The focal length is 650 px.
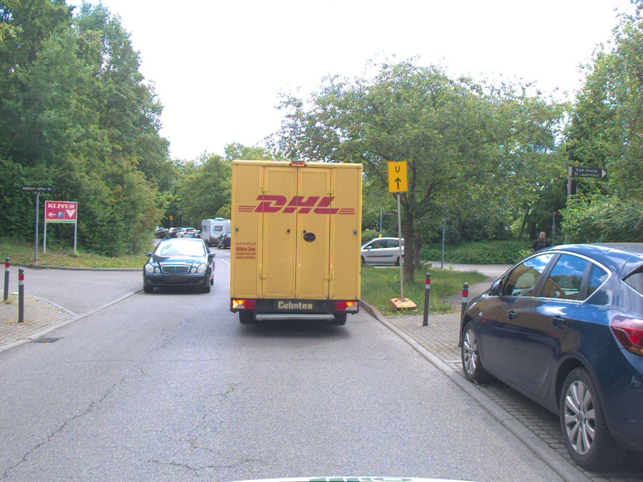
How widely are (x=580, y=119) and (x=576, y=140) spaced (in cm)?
120

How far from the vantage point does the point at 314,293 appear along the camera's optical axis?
1015 centimetres

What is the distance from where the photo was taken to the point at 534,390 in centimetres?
560

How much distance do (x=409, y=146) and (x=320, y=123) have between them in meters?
2.62

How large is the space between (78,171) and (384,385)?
76.0 ft

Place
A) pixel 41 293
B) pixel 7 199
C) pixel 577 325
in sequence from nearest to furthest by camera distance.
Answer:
pixel 577 325 → pixel 41 293 → pixel 7 199

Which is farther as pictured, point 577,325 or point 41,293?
point 41,293

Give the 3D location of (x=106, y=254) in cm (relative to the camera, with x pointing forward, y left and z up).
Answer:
(2859, 946, -54)

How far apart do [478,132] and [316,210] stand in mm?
6484

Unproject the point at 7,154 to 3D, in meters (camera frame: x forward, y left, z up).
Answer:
(26.30, 12.66, 3.36)

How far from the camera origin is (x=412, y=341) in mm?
9646

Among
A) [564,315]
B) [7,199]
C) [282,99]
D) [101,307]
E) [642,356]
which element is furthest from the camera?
[7,199]

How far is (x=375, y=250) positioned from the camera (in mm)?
35613

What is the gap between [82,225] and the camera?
27160 millimetres

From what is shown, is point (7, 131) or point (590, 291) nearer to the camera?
point (590, 291)

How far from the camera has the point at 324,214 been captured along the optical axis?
10126 mm

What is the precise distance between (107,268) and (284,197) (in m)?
17.2

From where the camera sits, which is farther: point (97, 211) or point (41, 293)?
point (97, 211)

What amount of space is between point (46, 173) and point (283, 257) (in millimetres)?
19404

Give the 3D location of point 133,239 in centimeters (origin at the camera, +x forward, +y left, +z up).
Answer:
(3344, 968, 4)

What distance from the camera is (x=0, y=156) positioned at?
25.8 m

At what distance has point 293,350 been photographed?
876 cm

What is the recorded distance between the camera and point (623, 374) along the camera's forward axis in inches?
156
